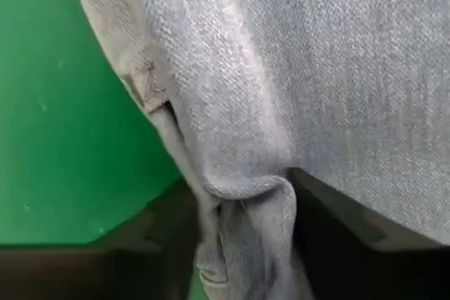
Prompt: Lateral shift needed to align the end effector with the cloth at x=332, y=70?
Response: 2.6 centimetres right

